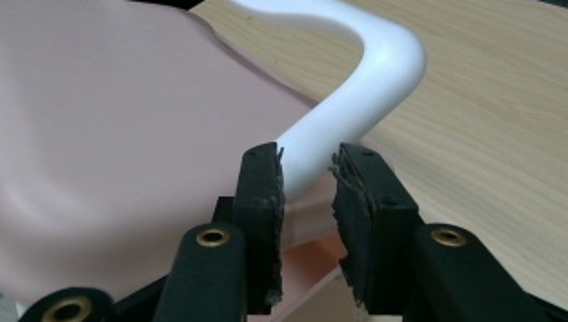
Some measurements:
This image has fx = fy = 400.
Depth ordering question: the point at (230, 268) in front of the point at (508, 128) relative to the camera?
Yes.
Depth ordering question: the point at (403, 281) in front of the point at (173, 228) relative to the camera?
Yes.
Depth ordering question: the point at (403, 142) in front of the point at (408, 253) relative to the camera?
No.
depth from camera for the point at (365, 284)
79 mm.
